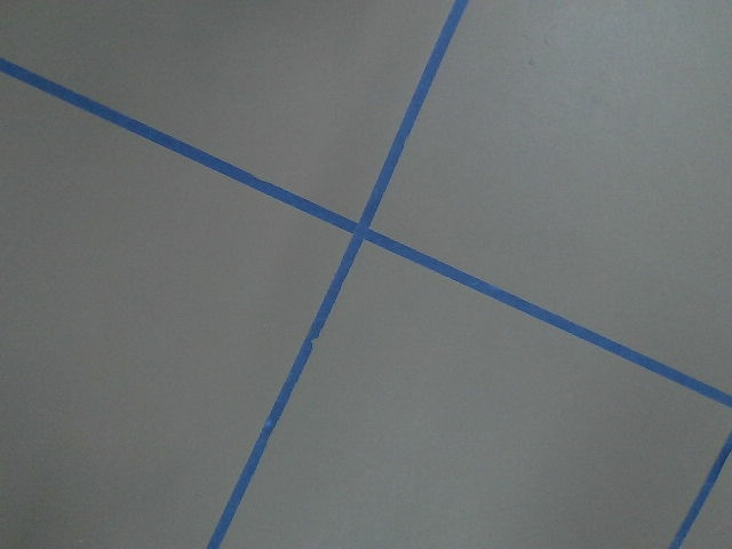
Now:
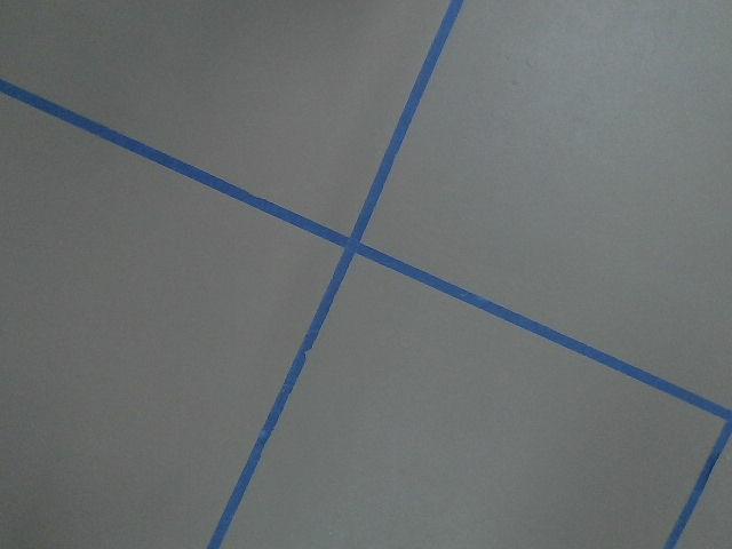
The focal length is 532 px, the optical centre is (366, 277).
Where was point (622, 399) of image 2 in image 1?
[636, 391]
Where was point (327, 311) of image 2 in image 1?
[335, 299]
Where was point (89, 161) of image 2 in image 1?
[89, 143]
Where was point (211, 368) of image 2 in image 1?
[215, 357]
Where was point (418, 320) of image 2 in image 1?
[428, 309]
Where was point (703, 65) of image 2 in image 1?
[729, 46]
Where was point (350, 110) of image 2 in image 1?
[360, 90]
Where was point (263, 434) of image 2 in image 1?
[269, 423]
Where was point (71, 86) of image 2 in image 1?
[69, 63]
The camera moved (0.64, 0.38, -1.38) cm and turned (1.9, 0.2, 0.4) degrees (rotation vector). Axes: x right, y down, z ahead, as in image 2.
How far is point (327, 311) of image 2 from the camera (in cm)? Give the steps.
Match in image 1: (335, 299)
Lens distortion: small
With the camera's turn undone = (335, 299) rotated by (-1.9, -0.2, -0.4) degrees = (333, 317)
Shift in x = 333 − 327 = 6 px, too small to triangulate
Depth by eye ≈ 46.7 cm
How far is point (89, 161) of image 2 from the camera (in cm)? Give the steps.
Match in image 1: (89, 143)
Lens distortion: small
With the camera's turn undone = (89, 143) rotated by (-1.9, -0.2, -0.4) degrees = (88, 163)
Shift in y = 163 − 161 = 2 px, too small to triangulate
Depth by eye ≈ 44.7 cm
